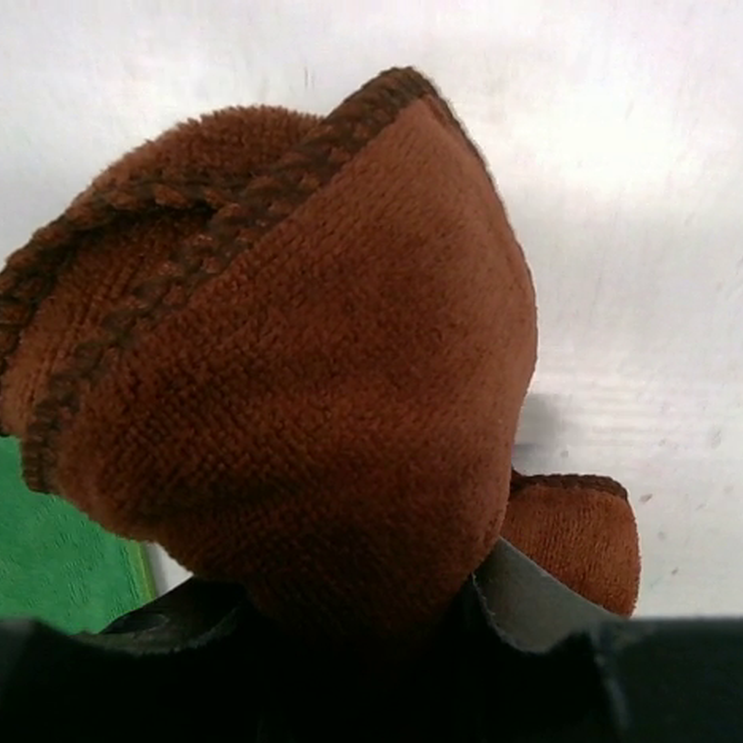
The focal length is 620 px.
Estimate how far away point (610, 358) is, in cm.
18.7
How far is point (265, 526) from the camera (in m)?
0.078
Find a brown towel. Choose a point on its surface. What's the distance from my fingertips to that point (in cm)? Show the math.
Where the fingertips would meet: at (385, 488), depth ≈ 14.8 cm
Brown towel: at (259, 353), depth ≈ 7.2 cm
Forward = object depth - fingertip depth = 7.2 - 14.8 = -7.6 cm
Right of the fingertips ≈ -1.1 cm
Down from the fingertips ≈ -2.8 cm
Total distance = √(forward² + right² + down²) = √((-7.6)² + (-1.1)² + (-2.8)²) = 8.2 cm
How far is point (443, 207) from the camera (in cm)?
8.3
